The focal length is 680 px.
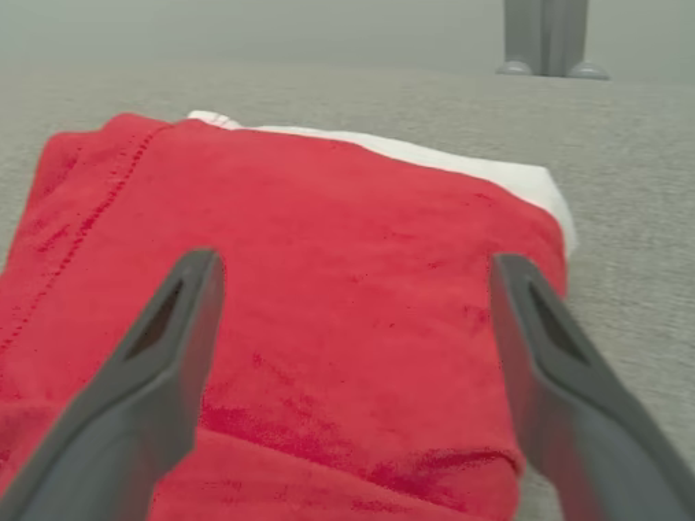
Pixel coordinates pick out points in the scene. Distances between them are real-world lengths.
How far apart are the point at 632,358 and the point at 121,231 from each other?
0.16 m

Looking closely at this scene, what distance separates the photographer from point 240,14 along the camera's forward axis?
0.74 meters

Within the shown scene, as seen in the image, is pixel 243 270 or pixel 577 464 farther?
pixel 243 270

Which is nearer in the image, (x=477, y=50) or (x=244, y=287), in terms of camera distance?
(x=244, y=287)

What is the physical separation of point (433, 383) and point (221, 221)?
7.5 cm

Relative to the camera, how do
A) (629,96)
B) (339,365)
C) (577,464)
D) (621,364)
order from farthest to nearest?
1. (629,96)
2. (621,364)
3. (339,365)
4. (577,464)

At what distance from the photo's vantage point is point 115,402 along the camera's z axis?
0.254 ft

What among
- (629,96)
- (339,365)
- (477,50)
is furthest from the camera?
(477,50)

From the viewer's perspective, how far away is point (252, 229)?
189 mm

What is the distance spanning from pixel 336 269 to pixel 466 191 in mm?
48

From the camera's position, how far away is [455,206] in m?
0.19

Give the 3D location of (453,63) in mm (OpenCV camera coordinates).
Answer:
(109, -203, 688)

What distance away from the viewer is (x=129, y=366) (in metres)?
0.08

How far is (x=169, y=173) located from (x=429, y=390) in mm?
102

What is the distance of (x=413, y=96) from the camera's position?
360mm

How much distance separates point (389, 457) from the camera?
15.3cm

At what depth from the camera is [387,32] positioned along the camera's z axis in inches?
27.19

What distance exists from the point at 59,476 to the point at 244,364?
0.10 metres

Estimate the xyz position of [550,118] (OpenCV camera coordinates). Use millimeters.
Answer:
(98, -69, 325)

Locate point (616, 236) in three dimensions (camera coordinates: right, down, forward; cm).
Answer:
(9.7, -0.9, 24.6)

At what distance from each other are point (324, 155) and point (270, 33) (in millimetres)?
581

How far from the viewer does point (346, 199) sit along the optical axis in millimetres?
195

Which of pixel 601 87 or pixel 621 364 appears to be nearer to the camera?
pixel 621 364
